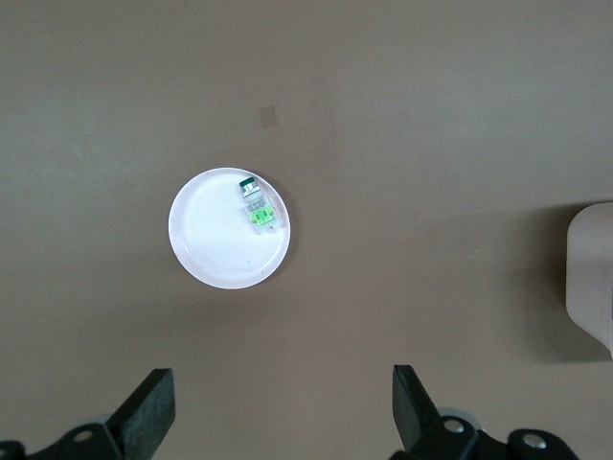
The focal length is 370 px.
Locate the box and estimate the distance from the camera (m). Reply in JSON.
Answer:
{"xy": [591, 278], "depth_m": 0.502}

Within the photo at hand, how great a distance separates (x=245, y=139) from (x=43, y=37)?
12.98 inches

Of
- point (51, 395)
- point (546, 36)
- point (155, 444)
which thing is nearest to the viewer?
point (155, 444)

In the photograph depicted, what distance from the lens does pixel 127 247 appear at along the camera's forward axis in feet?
1.917

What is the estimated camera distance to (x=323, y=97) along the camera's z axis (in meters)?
0.542

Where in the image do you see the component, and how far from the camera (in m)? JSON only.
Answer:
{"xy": [257, 204], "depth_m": 0.543}

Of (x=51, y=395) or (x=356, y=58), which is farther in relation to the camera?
(x=51, y=395)

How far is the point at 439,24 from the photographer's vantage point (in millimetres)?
523

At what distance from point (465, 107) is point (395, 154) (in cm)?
12.0

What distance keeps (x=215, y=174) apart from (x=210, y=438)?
0.446 metres

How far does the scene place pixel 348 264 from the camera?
57.9 centimetres

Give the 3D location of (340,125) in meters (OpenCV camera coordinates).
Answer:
(0.046, -0.161, 0.547)

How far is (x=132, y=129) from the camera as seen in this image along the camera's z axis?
0.556m

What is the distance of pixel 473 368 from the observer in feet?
1.966

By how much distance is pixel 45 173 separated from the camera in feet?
1.871

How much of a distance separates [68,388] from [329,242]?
50.7 centimetres

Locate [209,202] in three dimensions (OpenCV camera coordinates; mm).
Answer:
(-153, -48, 567)

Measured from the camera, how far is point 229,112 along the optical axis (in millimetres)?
549

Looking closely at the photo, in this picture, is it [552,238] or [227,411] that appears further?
[227,411]
